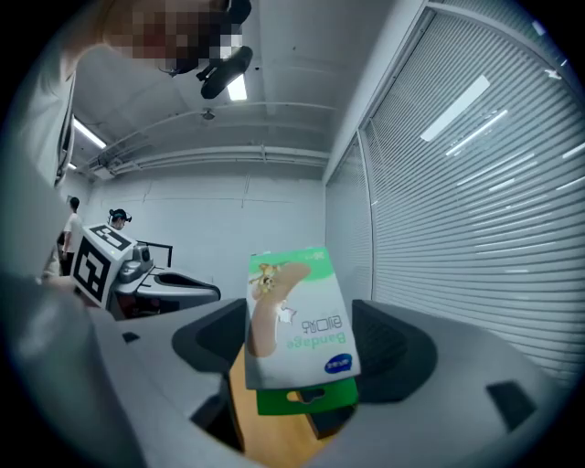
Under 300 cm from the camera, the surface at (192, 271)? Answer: yep
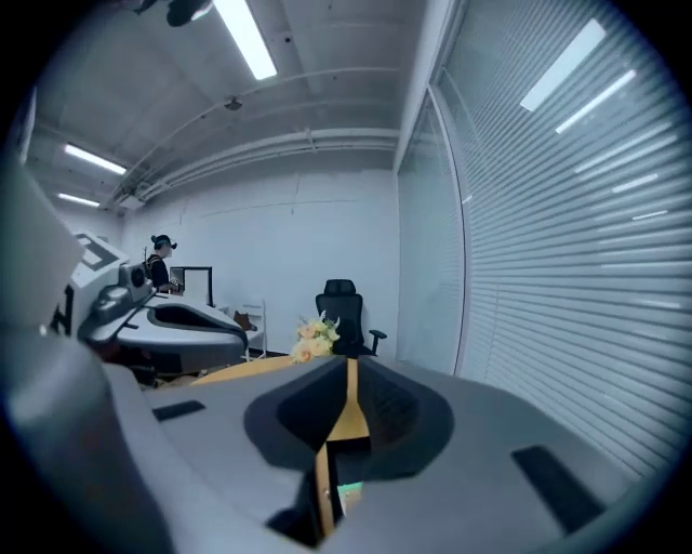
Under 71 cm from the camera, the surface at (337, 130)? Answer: nope
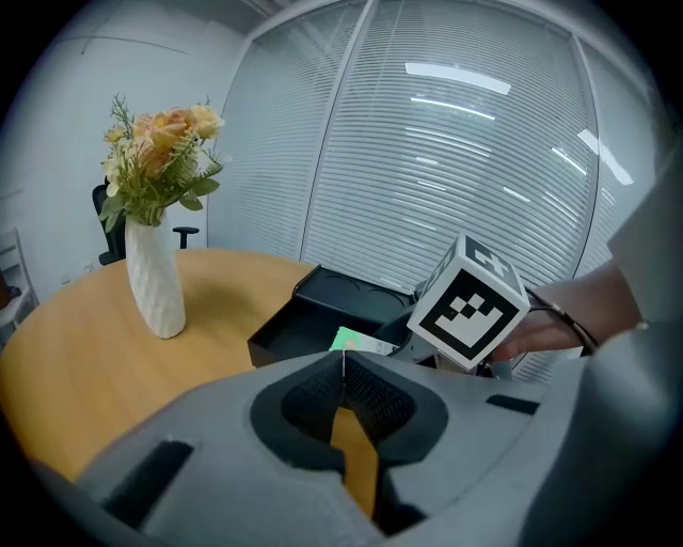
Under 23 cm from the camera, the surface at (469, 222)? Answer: nope
